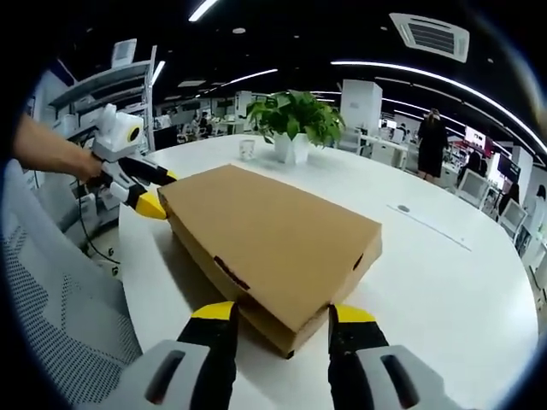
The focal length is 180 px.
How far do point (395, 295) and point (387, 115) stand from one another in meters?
7.091

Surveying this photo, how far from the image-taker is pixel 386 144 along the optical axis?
2.409 m

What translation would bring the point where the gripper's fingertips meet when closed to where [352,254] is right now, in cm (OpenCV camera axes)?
(4.4, -2.8, 0.3)

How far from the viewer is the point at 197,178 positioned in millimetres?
272

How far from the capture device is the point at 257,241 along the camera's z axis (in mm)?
144

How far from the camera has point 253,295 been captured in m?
0.101

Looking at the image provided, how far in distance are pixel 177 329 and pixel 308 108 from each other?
0.681m

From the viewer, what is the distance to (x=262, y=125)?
0.639m

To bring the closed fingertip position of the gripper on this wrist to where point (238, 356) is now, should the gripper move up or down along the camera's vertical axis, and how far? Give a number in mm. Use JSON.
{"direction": "down", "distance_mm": 80}

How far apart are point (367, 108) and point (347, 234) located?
5.619m

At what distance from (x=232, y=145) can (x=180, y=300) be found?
1087 mm

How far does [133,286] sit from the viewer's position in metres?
0.185

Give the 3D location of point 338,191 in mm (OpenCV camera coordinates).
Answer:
(163, -79, 488)

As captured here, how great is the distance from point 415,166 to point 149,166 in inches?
125.79

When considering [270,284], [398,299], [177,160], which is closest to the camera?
[270,284]

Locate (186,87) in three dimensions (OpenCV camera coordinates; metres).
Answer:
(-3.319, -4.661, 4.421)

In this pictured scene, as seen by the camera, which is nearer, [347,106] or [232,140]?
[232,140]

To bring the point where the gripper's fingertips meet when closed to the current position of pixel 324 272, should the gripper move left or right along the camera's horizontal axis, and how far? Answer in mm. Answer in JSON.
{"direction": "right", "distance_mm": 18}

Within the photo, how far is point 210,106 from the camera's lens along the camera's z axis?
528.0cm

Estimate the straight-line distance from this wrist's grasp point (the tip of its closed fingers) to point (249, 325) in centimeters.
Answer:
8.5

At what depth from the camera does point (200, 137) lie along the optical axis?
456.8cm

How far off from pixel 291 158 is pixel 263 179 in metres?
0.471

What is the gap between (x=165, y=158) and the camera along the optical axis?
85.5 cm

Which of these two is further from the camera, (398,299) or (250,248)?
(398,299)

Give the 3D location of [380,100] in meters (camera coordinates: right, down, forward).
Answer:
(3.158, -3.793, 4.146)

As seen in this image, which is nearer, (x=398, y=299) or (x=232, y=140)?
(x=398, y=299)

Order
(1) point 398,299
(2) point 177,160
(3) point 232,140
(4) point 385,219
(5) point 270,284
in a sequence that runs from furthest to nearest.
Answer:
(3) point 232,140, (2) point 177,160, (4) point 385,219, (1) point 398,299, (5) point 270,284
